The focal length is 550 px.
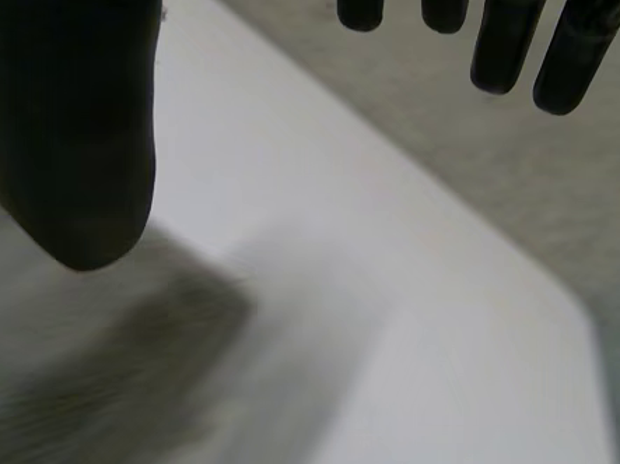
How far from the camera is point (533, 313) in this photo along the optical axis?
520 mm

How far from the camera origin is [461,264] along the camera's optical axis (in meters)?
0.50

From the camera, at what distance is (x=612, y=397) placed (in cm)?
64.9

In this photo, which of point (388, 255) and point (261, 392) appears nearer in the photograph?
point (261, 392)

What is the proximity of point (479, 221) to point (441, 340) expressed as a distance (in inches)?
10.25

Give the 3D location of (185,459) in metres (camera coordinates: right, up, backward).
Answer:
(-0.049, -0.090, -0.225)

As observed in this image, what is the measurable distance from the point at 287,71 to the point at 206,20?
10.0 centimetres

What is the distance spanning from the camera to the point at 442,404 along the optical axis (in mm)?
338

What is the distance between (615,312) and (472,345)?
30.4cm

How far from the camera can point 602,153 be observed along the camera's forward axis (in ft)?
1.82

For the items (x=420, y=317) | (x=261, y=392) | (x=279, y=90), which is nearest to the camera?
(x=261, y=392)

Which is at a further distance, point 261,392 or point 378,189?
point 378,189

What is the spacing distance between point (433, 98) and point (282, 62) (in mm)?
174

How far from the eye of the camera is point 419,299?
416mm

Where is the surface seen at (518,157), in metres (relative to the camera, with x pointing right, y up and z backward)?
(0.228, 0.082, -0.588)

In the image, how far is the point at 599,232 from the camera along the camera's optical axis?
23.08 inches

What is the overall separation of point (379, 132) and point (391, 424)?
0.40 metres

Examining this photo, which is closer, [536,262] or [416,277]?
[416,277]

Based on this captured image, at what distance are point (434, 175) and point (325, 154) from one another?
0.17 meters

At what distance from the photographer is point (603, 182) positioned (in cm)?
56.5

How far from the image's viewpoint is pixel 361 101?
0.63 metres

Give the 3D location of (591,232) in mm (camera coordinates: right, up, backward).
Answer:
(310, -1, -589)

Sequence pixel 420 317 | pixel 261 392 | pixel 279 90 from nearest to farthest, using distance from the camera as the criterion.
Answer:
pixel 261 392, pixel 420 317, pixel 279 90
